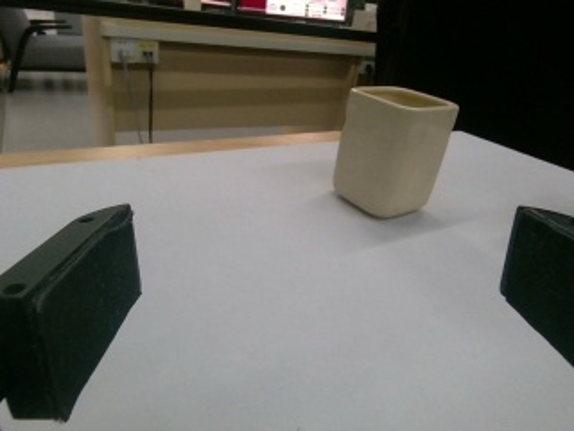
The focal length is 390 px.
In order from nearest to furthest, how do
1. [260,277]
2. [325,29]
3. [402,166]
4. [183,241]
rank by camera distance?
[260,277] < [183,241] < [402,166] < [325,29]

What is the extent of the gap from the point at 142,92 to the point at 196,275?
4.788 ft

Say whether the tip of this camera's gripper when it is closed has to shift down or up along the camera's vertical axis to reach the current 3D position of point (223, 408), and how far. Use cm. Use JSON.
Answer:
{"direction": "down", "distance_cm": 9.1}

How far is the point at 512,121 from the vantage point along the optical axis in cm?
125.2

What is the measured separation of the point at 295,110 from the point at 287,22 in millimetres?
656

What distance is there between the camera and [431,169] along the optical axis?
1.216ft

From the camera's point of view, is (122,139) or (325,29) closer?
(325,29)

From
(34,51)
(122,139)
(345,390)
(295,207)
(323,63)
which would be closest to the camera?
(345,390)

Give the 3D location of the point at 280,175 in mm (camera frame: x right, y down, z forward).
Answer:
(-7, -46, 447)

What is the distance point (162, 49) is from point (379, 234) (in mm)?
1435

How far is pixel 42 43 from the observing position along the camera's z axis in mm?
3151

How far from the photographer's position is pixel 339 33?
1442 millimetres

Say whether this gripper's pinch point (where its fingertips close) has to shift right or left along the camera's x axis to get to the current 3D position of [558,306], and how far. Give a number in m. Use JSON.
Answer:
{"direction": "right", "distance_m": 0.049}

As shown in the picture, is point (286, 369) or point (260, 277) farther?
point (260, 277)

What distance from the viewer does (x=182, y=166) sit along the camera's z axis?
17.20 inches

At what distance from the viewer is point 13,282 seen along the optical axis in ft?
0.199

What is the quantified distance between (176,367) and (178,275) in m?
0.078

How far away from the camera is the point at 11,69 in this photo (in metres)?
3.144

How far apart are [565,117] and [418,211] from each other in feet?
3.329

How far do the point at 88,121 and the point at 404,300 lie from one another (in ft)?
9.602

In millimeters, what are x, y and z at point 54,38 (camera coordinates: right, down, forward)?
(-1932, -1470, 3177)

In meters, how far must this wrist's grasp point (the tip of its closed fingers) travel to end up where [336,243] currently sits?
0.225

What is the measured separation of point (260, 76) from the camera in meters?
1.763

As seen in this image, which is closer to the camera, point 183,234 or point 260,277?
point 260,277

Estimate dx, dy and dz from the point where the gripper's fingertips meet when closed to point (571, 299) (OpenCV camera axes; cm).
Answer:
(4.9, 1.5, -3.3)

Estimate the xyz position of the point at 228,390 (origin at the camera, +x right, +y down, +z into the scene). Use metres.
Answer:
(-0.030, 0.089, 0.196)

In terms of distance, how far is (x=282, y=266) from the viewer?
0.294 metres
